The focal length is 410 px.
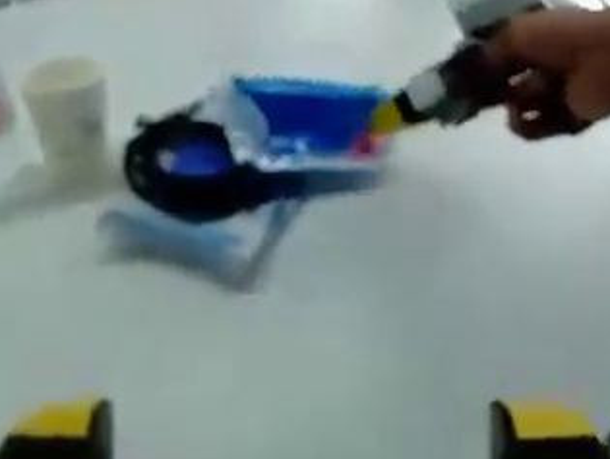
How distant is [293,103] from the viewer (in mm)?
349

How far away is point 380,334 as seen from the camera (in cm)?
23.8

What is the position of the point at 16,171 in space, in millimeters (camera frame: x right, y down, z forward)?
(-248, -52, 289)

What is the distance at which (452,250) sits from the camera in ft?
0.987

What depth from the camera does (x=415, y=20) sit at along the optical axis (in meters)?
0.852

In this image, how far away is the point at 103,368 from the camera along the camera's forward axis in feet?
0.630

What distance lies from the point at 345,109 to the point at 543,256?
216 mm

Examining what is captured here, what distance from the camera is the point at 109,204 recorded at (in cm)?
27.9

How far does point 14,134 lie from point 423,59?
60.7 centimetres

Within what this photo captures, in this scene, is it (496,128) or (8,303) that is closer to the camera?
(8,303)

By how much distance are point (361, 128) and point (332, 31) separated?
15.69 inches

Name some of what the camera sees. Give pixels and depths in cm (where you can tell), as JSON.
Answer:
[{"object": "tissue pack", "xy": [297, 130], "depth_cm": 35.4}, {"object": "black coil", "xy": [179, 169]}, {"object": "flat packet", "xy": [202, 244], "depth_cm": 24.6}]

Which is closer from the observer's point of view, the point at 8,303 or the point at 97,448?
the point at 97,448

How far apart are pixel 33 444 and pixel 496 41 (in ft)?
1.013

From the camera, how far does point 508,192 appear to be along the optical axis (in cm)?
37.5

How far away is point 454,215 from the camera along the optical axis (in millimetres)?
332

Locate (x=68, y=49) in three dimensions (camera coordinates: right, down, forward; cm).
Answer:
(-34.0, -26.3, 48.4)
